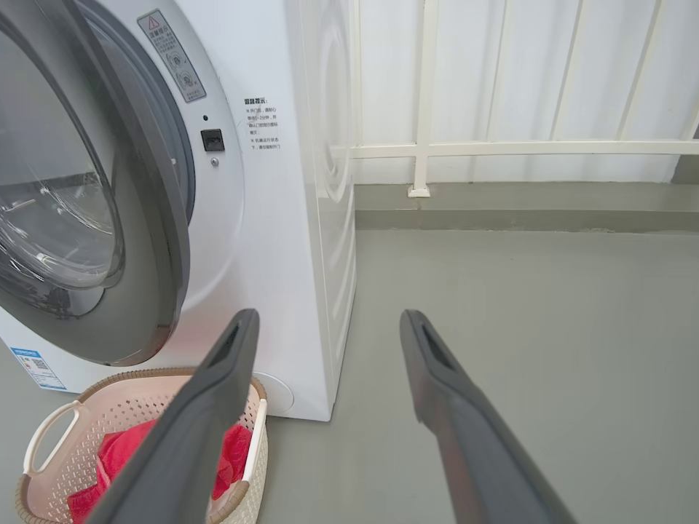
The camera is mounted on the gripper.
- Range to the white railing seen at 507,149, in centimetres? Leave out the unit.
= 124.0
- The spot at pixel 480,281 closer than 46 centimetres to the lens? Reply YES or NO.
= NO
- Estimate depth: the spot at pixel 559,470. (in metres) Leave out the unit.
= 0.521
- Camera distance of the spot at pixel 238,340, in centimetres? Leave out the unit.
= 8.7
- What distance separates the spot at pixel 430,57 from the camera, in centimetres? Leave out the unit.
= 111.6
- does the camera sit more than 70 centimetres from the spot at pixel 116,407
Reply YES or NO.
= NO
